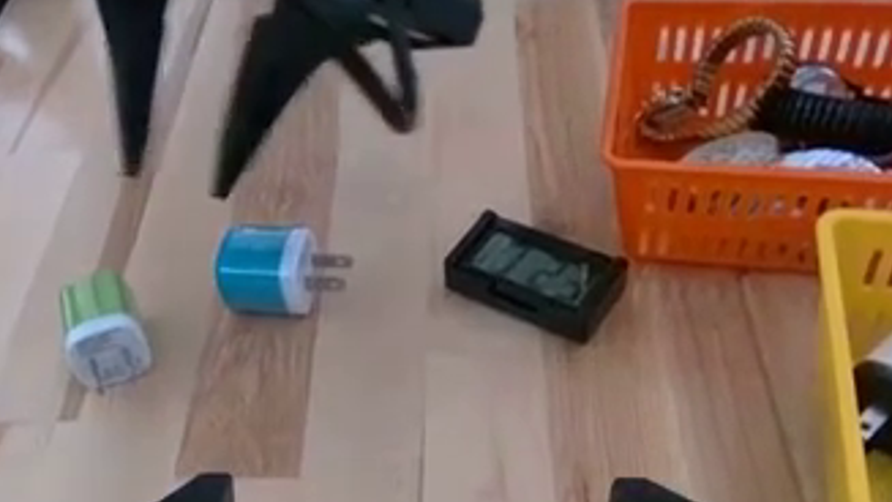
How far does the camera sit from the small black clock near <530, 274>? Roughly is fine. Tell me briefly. From the viewpoint of this photo, the small black clock near <530, 274> is 34 cm away.
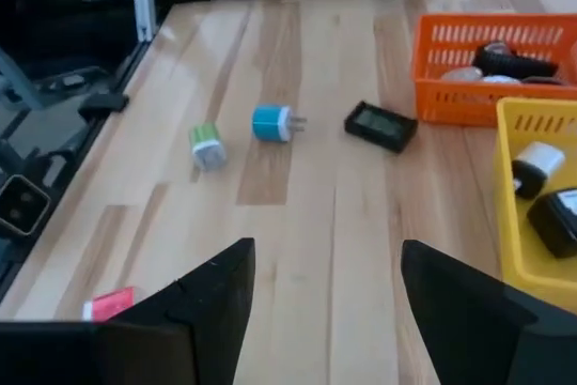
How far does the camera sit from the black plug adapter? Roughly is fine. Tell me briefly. From the viewpoint of this photo, the black plug adapter is 22 cm away.
